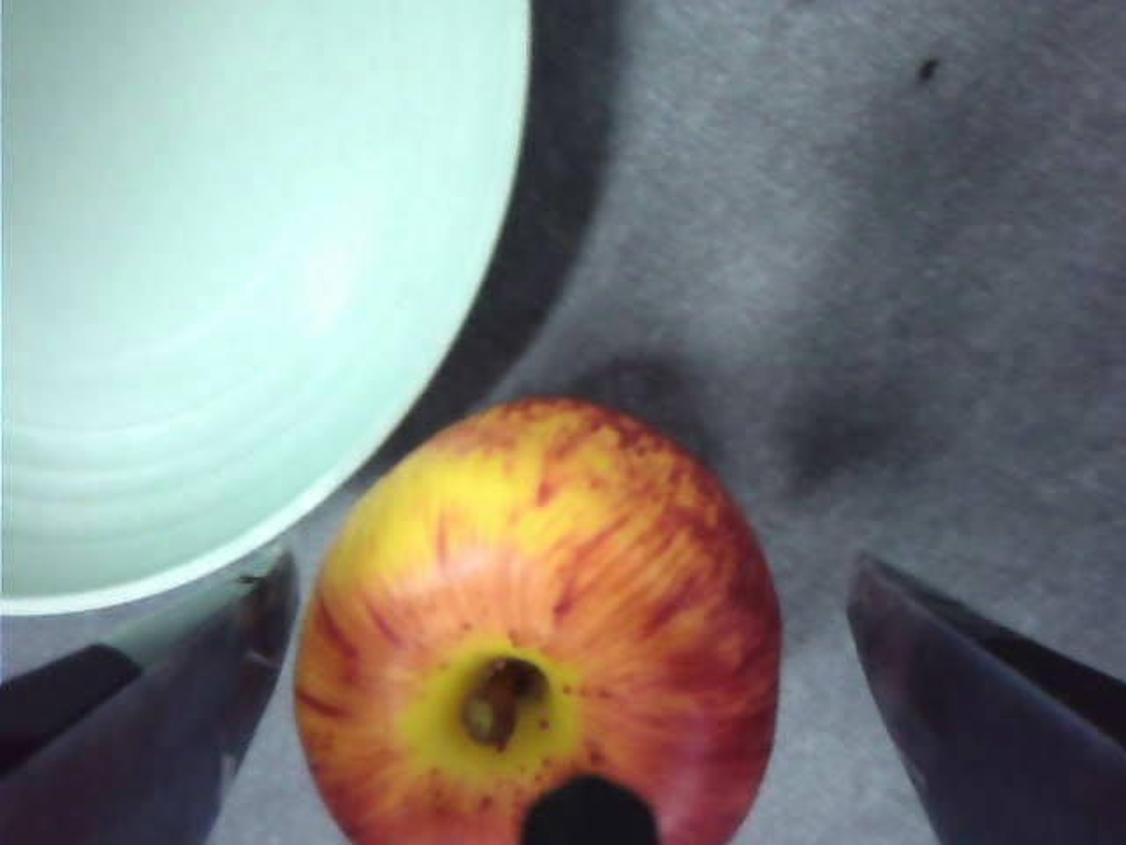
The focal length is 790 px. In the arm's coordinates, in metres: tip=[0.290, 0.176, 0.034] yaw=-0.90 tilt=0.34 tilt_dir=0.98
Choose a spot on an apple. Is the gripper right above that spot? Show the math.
Apple: pixel (537, 615)
Spot straight below the gripper: (576, 573)
Error right in the picture ≈ -0.001 m
Error up in the picture ≈ 0.005 m (as if seen from straight overhead; perspective puts the point's pixel below the landing spot)
Picture right, in the arm's axes = (cos(yaw), sin(yaw)) = (cos(-0.90), sin(-0.90)) = (0.622, -0.783)
Picture up, in the arm's axes = (-sin(yaw), cos(yaw)) = (0.783, 0.622)
Move = error right × picture right + error up × picture up = -0.001 × (0.622, -0.783) + 0.005 × (0.783, 0.622) = (0.003, 0.004) m
New position = tip + move = (0.290, 0.176) + (0.003, 0.004) = (0.293, 0.180) m
Distance to move = √(0.003² + 0.004²) = 0.005 m
Lined up (within 0.02 m)? 0.005 < 0.02, so yes
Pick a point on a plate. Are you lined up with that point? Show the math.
Plate: pixel (210, 266)
Spot straight below the gripper: (576, 573)
Error right in the picture ≈ -0.078 m
Error up in the picture ≈ 0.054 m
Picture right, in the arm's axes = (cos(yaw), sin(yaw)) = (cos(-0.90), sin(-0.90)) = (0.622, -0.783)
Picture up, in the arm's axes = (-sin(yaw), cos(yaw)) = (0.783, 0.622)
Move = error right × picture right + error up × picture up = -0.078 × (0.622, -0.783) + 0.054 × (0.783, 0.622) = (-0.006, 0.095) m
New position = tip + move = (0.290, 0.176) + (-0.006, 0.095) = (0.284, 0.271) m
Distance to move = √((-0.006)² + 0.095²) = 0.095 m
Lined up (within 0.02 m)? 0.095 ≥ 0.02, so no
